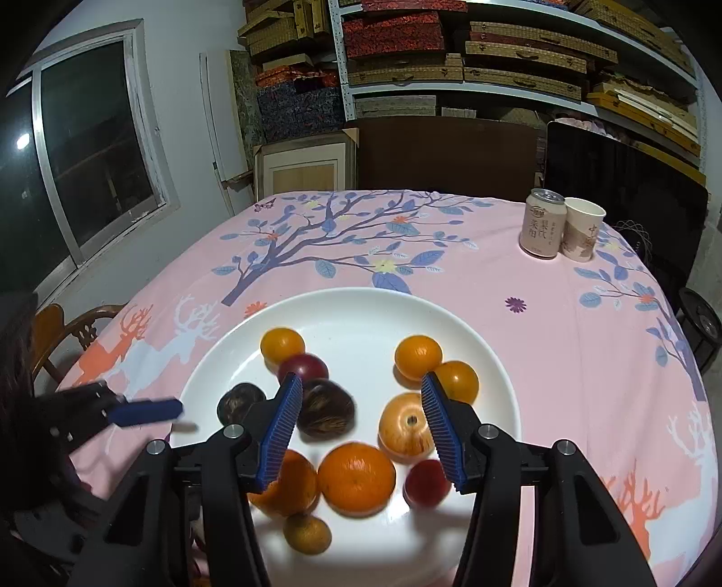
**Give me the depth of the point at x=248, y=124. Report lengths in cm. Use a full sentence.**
From the viewpoint of this photo, the point at x=248, y=124 is 128.5 cm away.

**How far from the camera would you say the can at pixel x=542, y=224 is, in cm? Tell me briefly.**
The depth of the can at pixel x=542, y=224 is 31.1 cm.

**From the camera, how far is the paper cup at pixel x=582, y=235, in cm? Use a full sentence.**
The picture puts the paper cup at pixel x=582, y=235 at a depth of 29.7 cm.

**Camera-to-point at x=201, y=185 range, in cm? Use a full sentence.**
In camera coordinates, the point at x=201, y=185 has a depth of 117.9 cm.

